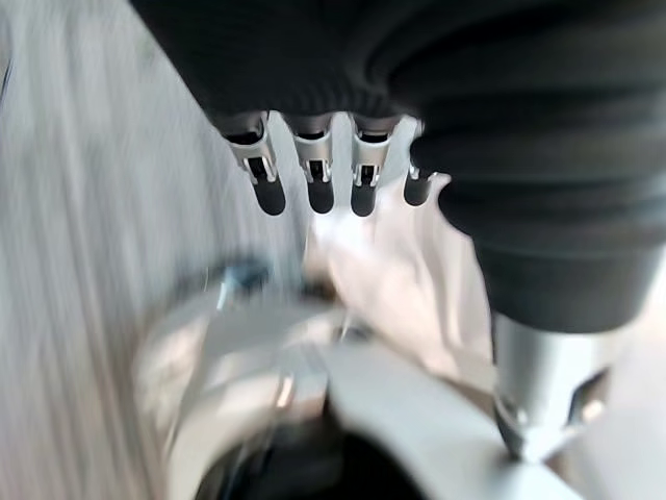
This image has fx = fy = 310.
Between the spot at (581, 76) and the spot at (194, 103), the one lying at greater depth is the spot at (194, 103).
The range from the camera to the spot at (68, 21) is 58.1 centimetres.
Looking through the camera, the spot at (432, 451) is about 15.2 centimetres away.
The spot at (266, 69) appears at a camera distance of 7.2 centimetres.
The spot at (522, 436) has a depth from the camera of 9.2 centimetres.
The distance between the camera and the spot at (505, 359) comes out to 8.3 centimetres.
